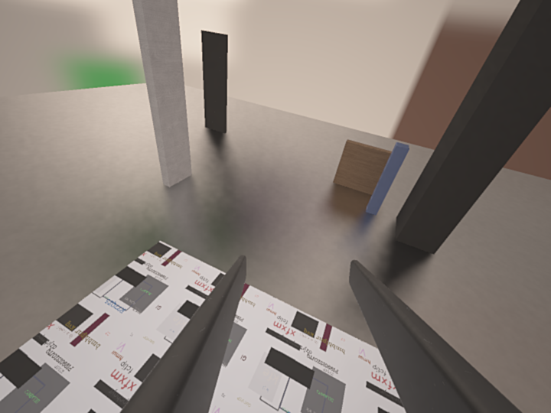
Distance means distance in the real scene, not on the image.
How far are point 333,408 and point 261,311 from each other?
182 mm

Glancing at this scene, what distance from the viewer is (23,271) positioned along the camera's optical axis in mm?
1137

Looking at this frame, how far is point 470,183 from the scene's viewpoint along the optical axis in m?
1.353

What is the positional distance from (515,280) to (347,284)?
1225 mm

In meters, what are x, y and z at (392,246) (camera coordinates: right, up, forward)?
(0.849, -0.290, 1.671)

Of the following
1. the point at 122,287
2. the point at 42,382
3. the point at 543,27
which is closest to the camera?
the point at 42,382

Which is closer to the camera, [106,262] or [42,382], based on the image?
[42,382]

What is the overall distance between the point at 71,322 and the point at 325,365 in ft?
1.420

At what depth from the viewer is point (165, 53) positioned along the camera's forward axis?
4.719ft

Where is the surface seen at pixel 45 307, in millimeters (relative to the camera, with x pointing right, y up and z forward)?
(-1012, -446, 1018)

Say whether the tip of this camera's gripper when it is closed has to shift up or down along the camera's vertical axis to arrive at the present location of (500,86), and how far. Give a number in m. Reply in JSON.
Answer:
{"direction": "up", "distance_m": 0.611}

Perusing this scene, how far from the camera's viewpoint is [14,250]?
48.23 inches

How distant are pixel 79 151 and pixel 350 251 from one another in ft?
8.282

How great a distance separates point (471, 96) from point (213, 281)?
1675mm

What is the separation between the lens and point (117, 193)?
68.11 inches

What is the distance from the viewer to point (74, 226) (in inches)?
55.76

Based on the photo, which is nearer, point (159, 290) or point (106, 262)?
point (159, 290)

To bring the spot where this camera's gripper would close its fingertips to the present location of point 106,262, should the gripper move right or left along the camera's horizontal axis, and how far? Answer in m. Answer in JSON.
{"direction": "left", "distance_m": 0.919}

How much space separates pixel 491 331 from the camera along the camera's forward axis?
1227mm

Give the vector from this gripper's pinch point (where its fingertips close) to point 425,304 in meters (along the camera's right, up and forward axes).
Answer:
(0.834, -0.516, 1.175)

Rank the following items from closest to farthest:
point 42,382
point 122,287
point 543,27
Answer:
point 42,382 < point 122,287 < point 543,27

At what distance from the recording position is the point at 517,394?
100.0 cm

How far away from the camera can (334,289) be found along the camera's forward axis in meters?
1.304

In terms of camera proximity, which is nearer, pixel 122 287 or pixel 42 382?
pixel 42 382

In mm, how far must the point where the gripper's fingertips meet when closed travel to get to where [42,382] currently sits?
439

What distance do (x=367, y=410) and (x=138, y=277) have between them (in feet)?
1.530

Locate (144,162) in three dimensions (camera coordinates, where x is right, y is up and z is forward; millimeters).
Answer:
(-1217, 408, 2145)
